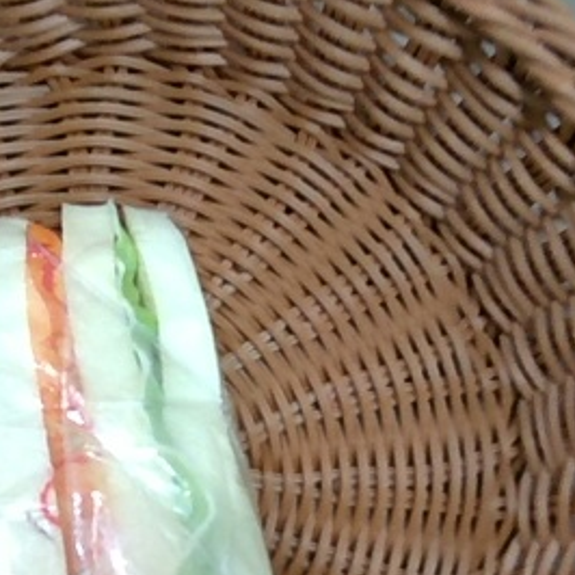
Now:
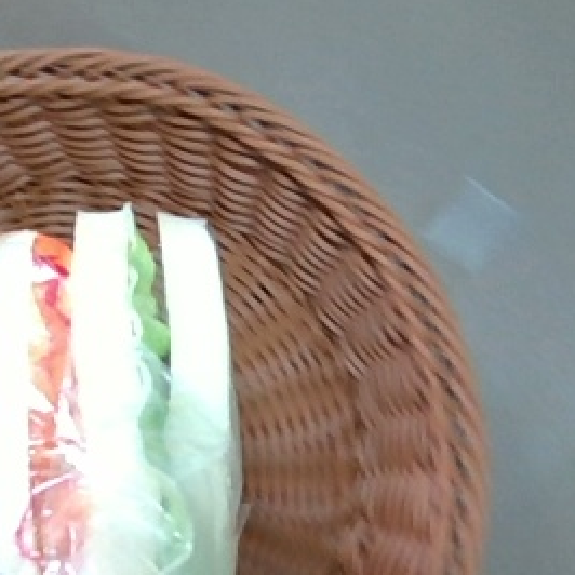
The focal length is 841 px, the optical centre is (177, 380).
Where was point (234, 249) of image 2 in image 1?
[370, 190]
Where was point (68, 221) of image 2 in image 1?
[127, 123]
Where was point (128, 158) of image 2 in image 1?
[240, 29]
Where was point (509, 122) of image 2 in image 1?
out of view
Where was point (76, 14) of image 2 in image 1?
out of view
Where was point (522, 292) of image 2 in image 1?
out of view
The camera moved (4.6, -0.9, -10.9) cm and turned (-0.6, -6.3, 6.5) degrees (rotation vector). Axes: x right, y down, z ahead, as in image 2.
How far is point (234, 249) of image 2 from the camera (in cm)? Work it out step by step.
In image 1: (370, 190)
Lens distortion: small
With the camera's turn undone = (370, 190) rotated by (0.6, 6.3, -6.5) degrees = (446, 148)
Disparity in x = 446 - 234 = 212 px
Pixels from centre = 446 - 177 = 269 px
Depth = (focal length * move right - pixels from centre * move ahead) / disparity = (841 * 4.6 - 269 * (-10.9)) / 212 = (3868.6 - (-2932.1)) / 212 = 6800.7 / 212 = 32.1 cm
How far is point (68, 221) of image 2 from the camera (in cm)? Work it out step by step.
In image 1: (127, 123)
Lens distortion: small
With the camera's turn undone = (127, 123) rotated by (0.6, 6.3, -6.5) degrees = (190, 116)
Disparity in x = 190 - 68 = 122 px
Pixels from centre = 190 - 177 = 13 px
Depth = (focal length * move right - pixels from centre * move ahead) / disparity = (841 * 4.6 - 13 * (-10.9)) / 122 = (3868.6 - (-141.7)) / 122 = 4010.3 / 122 = 32.9 cm
